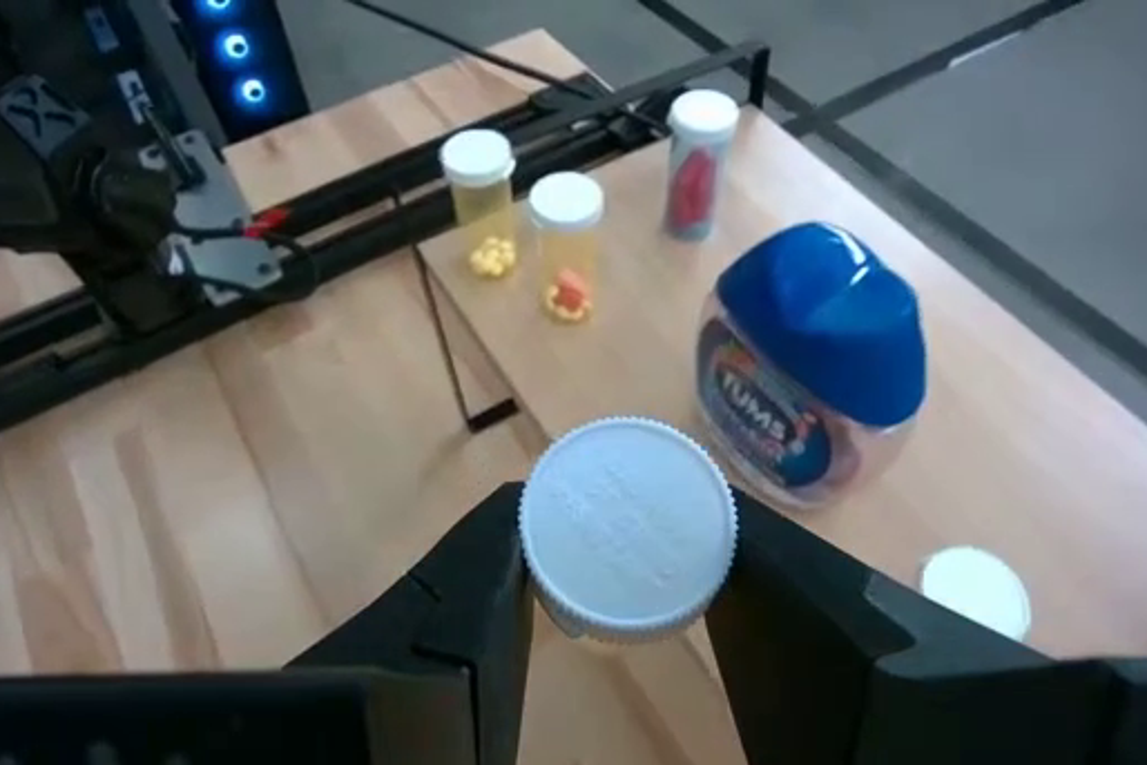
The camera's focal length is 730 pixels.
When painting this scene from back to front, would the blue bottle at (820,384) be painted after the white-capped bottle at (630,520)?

no

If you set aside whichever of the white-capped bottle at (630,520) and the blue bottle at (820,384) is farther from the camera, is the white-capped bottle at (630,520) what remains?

yes

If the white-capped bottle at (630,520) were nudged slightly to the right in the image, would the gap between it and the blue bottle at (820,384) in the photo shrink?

yes

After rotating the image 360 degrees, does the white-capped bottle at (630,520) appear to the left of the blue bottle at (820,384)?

yes

